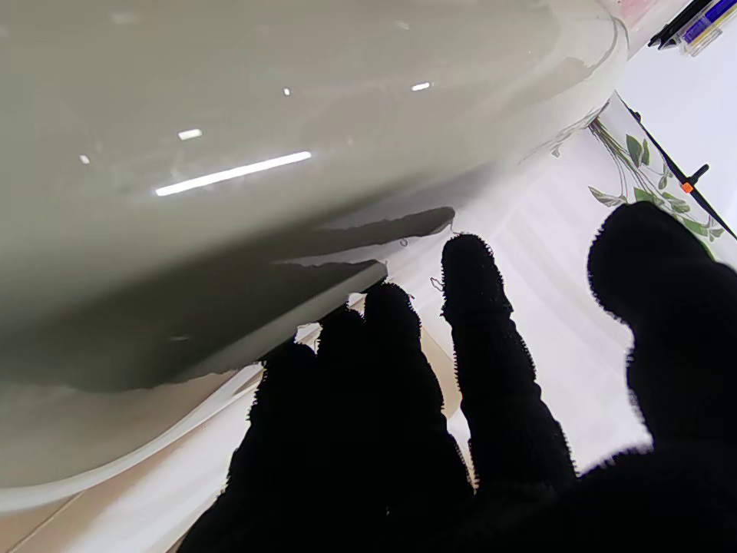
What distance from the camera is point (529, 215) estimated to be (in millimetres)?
765

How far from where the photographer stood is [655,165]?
1.118 metres

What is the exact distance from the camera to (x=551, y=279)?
687 mm

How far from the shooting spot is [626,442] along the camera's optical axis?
55.4 cm

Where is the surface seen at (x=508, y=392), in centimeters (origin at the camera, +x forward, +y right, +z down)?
(9.9, 3.4, 2.8)

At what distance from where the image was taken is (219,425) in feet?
1.303

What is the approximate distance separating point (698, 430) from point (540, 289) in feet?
2.166

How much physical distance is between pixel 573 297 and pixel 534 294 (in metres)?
0.083

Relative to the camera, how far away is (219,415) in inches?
15.80

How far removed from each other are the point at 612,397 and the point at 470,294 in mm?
604

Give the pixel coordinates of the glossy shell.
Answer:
(219, 114)

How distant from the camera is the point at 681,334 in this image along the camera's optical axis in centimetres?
5.8

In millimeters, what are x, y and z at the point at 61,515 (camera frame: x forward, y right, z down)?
(340, -233, 183)

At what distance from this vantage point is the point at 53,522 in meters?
0.337

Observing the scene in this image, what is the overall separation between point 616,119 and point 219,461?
4.405 feet
